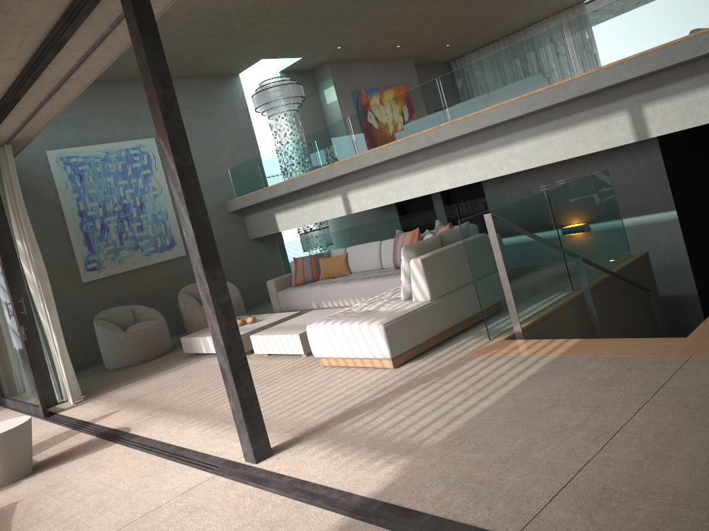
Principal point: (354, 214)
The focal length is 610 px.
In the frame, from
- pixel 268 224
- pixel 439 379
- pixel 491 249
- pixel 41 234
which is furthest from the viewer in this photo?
pixel 268 224

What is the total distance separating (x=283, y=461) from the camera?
11.4 feet

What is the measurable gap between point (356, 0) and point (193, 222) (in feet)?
21.9

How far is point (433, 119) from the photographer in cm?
752

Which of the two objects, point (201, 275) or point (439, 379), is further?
point (439, 379)

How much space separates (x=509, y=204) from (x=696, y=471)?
3.17 meters

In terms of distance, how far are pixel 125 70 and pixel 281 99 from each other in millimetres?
2821

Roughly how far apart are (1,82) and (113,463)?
3032 millimetres

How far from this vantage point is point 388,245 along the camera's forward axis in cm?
803

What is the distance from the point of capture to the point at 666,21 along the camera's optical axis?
544 centimetres

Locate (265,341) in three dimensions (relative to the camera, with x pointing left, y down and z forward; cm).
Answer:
(92, 132, 633)

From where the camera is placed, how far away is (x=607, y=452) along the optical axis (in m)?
2.62

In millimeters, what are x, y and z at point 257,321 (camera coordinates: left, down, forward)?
(1176, 1304, 7448)

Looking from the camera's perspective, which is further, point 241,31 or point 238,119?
point 238,119

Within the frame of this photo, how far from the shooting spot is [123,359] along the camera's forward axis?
8076 mm

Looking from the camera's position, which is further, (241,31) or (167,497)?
(241,31)

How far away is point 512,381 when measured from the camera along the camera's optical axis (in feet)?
12.4

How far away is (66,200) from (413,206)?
5.53m

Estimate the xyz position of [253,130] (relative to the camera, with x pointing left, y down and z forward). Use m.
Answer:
(1.92, -1.60, 11.66)

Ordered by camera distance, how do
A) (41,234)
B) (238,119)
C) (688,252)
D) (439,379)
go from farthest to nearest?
(238,119), (41,234), (688,252), (439,379)

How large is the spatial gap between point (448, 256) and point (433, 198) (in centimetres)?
484

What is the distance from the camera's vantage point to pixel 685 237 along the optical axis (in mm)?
7419

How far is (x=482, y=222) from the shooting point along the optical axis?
501 cm
